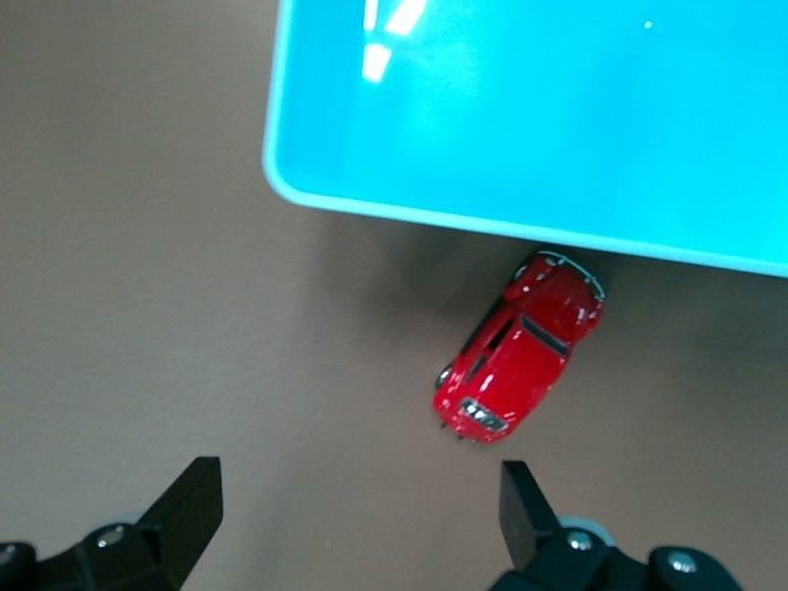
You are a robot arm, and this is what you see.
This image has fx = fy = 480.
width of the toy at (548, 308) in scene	1.9in.
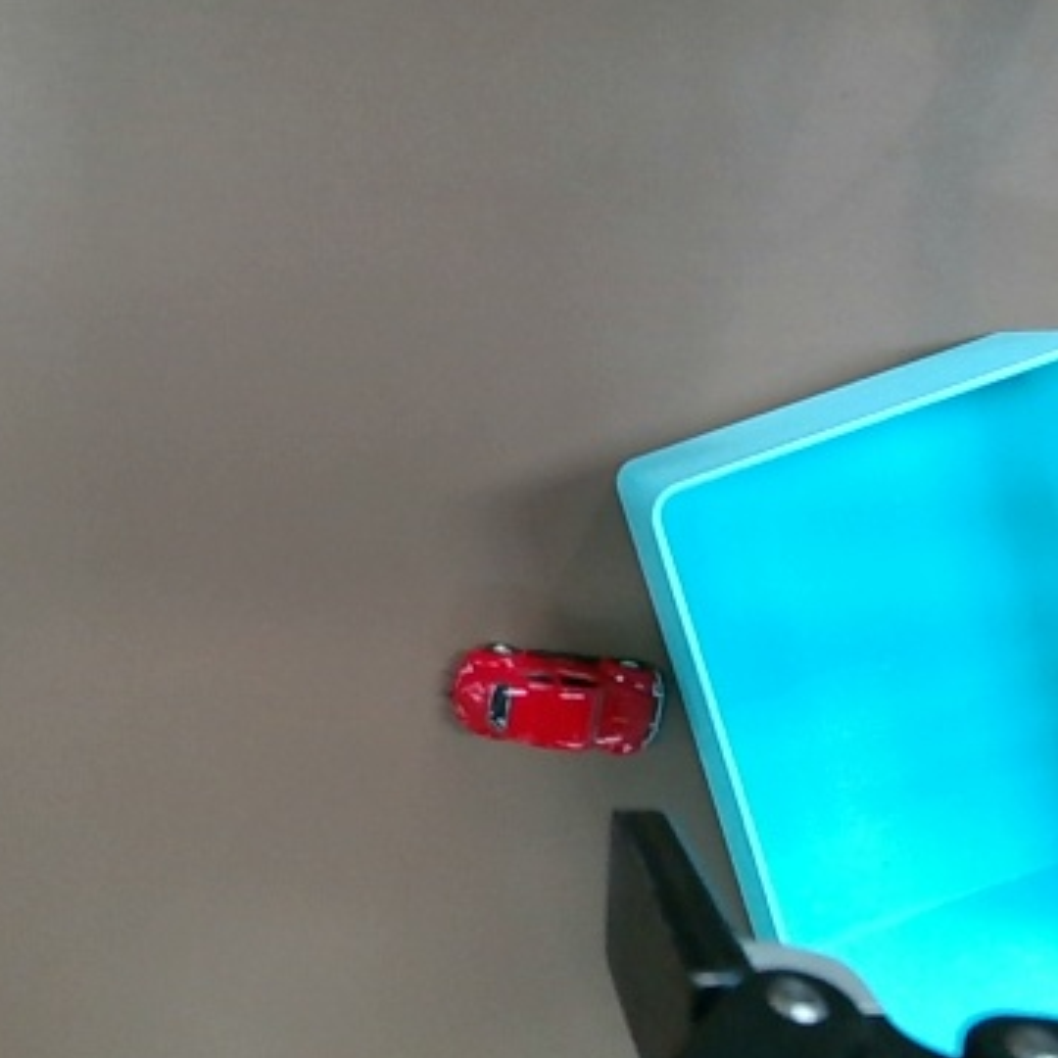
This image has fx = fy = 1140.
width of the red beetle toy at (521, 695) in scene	1.8in.
